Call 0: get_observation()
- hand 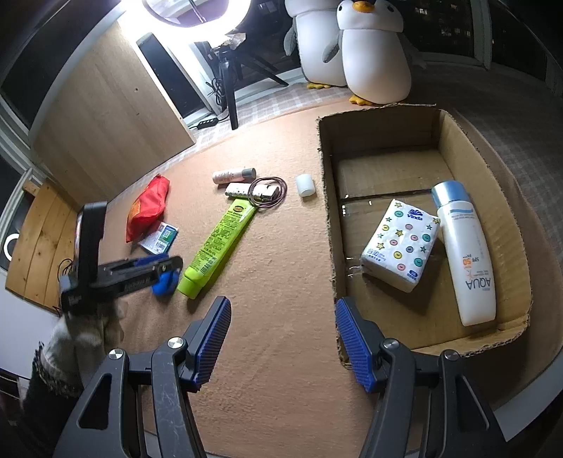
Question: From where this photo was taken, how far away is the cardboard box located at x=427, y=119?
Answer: 7.7 in

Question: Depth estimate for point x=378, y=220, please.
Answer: 8.4 in

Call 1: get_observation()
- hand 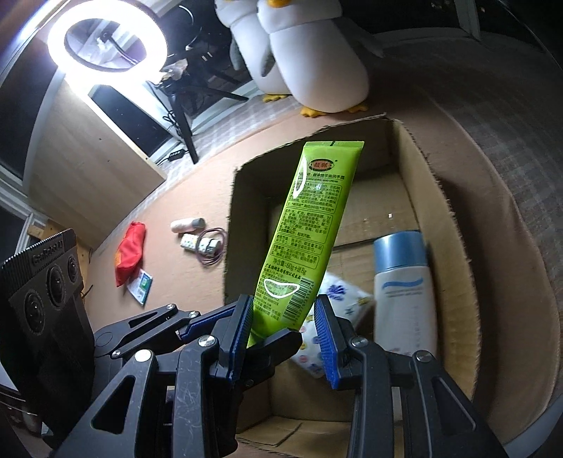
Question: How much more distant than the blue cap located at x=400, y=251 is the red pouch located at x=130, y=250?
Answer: 8.3 in

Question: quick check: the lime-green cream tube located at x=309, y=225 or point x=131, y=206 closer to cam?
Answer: the lime-green cream tube located at x=309, y=225

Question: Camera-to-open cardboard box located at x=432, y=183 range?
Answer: 4.8 in

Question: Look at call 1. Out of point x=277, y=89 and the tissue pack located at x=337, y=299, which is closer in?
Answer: the tissue pack located at x=337, y=299

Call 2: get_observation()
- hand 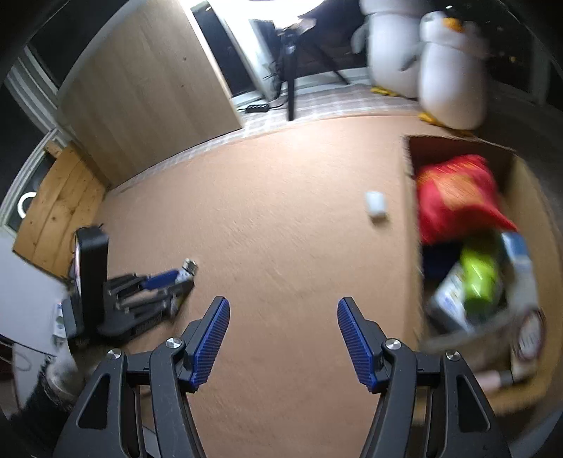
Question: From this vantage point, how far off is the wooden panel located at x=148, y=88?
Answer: 13.0 in

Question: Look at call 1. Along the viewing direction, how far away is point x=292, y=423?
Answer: 5.8 in

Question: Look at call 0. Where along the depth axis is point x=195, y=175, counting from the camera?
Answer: 14.9 in

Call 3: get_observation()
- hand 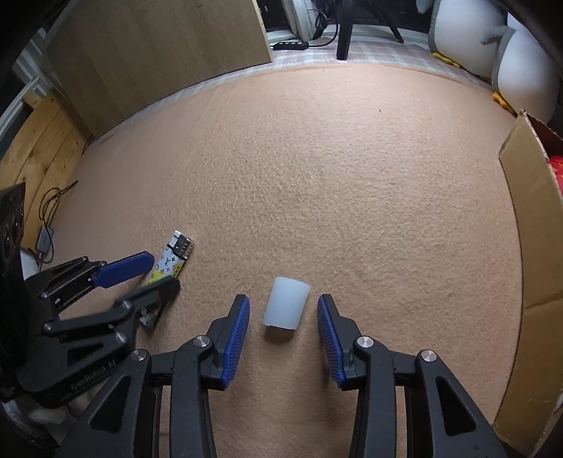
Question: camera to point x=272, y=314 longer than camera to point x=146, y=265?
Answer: no

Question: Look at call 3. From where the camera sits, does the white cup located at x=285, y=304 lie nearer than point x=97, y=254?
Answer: yes

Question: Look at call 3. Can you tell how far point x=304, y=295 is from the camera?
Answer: 4.8 in

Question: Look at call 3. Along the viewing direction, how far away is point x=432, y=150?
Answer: 5.5 in

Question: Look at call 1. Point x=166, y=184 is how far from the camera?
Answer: 17.6 in

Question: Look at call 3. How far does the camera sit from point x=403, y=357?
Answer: 2.7 in

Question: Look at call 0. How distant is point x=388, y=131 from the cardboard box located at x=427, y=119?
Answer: 2.4 in

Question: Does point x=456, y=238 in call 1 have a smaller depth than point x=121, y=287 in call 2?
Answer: yes

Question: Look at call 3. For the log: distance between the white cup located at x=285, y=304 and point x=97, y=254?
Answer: 10.2 in

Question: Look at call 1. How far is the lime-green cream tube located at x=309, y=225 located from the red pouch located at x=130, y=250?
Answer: 15.6 in

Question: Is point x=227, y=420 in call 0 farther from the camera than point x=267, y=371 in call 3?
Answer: yes

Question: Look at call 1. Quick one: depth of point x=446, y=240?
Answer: 4.6 in

